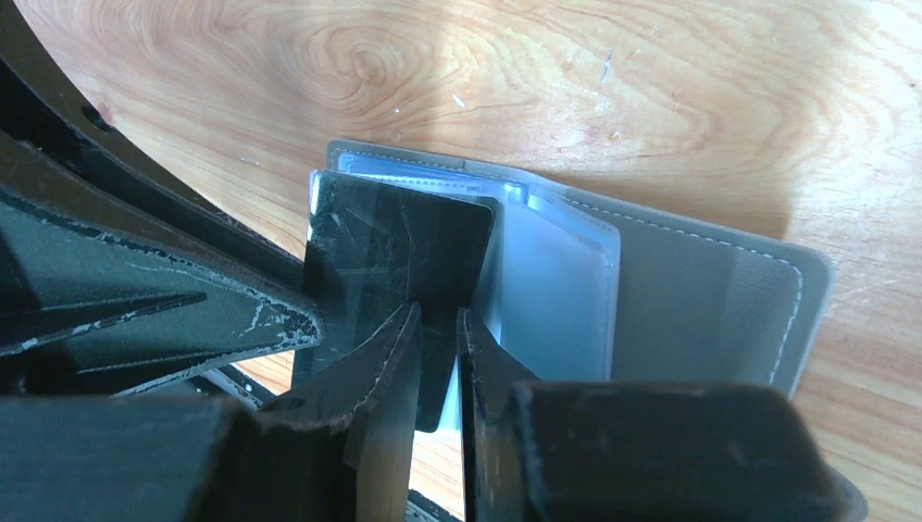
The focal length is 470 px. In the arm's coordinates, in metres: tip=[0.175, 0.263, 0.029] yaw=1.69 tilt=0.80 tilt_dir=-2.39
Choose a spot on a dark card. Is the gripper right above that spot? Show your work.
Dark card: at (397, 244)
Spot straight below the gripper: (437, 314)
Offset right in the image ~ -0.011 m
Offset up in the image ~ 0.023 m
Image right, in the arm's axes = (cos(yaw), sin(yaw)) = (cos(1.69), sin(1.69)) = (-0.119, 0.993)
Image up, in the arm's axes = (-sin(yaw), cos(yaw)) = (-0.993, -0.119)
Move = offset right * image right + offset up * image up = -0.011 * (-0.119, 0.993) + 0.023 * (-0.993, -0.119) = (-0.022, -0.014) m
Goal = tip + move = (0.175, 0.263) + (-0.022, -0.014) = (0.153, 0.249) m
Length of the move = sqrt((-0.022)**2 + (-0.014)**2) = 0.026 m
Lined up (within 0.02 m)? 0.026 >= 0.02, so no
